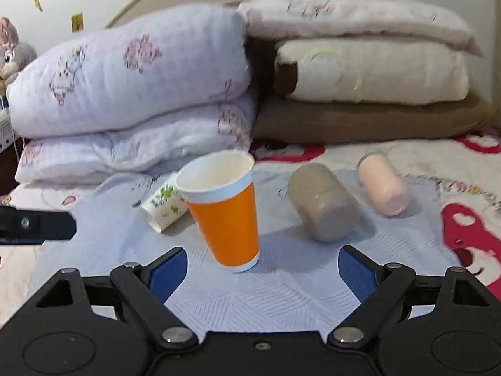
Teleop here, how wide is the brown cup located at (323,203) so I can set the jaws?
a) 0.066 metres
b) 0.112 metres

a

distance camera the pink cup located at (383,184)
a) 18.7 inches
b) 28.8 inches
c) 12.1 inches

c

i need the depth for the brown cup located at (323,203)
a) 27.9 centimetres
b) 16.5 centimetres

a

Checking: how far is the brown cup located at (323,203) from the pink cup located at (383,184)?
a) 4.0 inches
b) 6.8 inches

a

